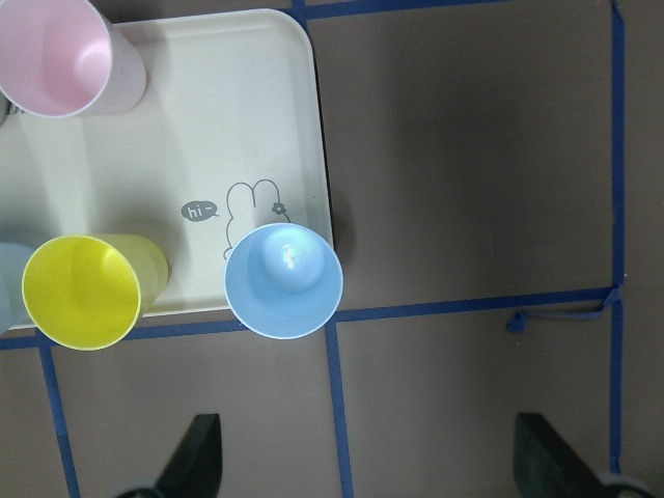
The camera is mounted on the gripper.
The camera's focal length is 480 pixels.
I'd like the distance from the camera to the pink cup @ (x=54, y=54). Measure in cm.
Its depth is about 31.6 cm.

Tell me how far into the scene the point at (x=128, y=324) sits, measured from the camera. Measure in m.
Close to 0.324 m.

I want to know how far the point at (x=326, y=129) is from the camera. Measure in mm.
That's 364 mm.

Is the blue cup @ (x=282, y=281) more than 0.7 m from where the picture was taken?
No

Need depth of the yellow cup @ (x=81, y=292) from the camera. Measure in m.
The camera is 0.348 m from the yellow cup @ (x=81, y=292).

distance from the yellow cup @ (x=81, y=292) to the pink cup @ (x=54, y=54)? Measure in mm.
Around 163 mm, point to point.

